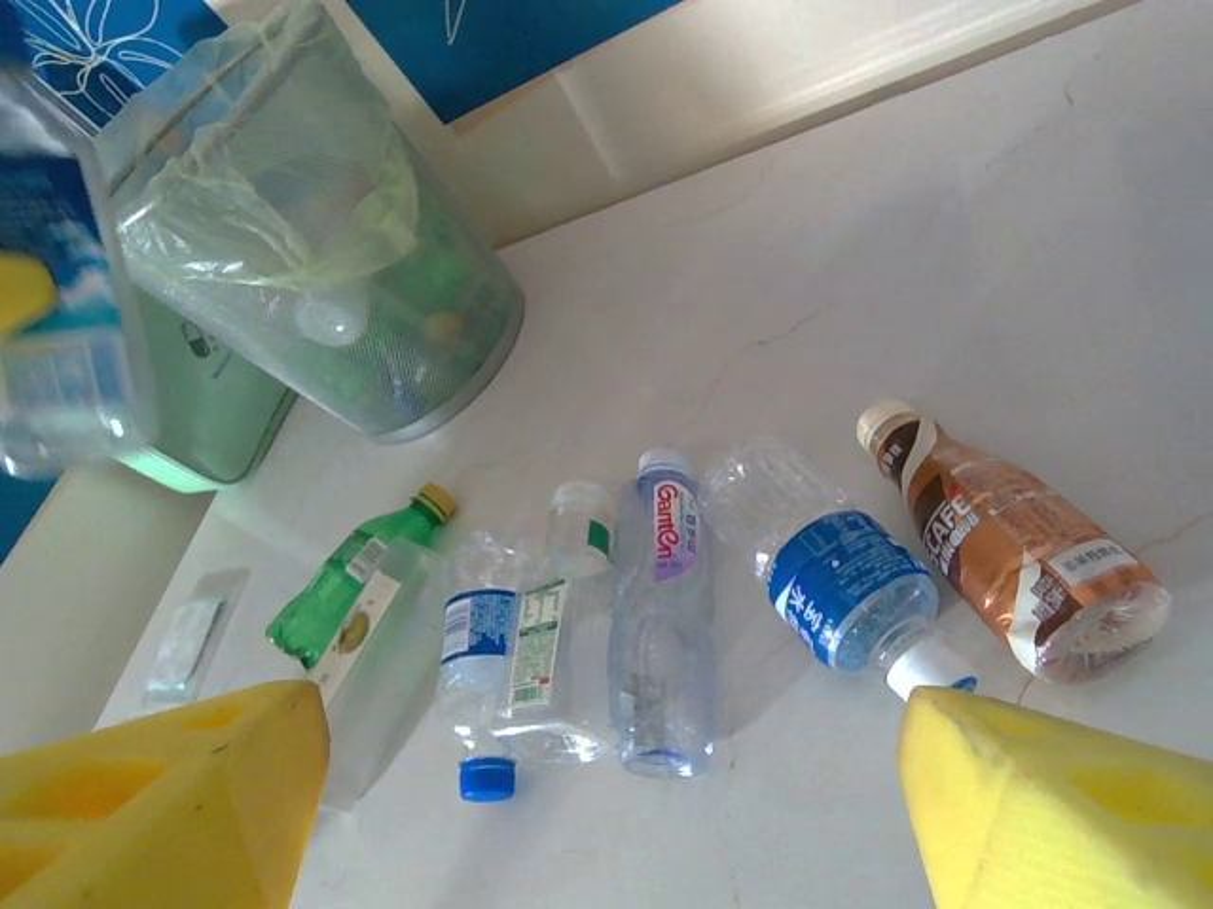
What's the as-the-crow-flies distance from the green bottle near 309,623 to the blue-capped bottle near 848,588, in m? Leave out the unit.

0.37

Please tell me how long the brown bottle near 1050,582 is. (Unit: m) Leave out the unit.

0.16

What would you say the width of the brown bottle near 1050,582 is, in m? Leave out the unit.

0.05

Which of these is closer to the viewer: the green bottle near 309,623 or the blue-capped bottle near 848,588?

blue-capped bottle

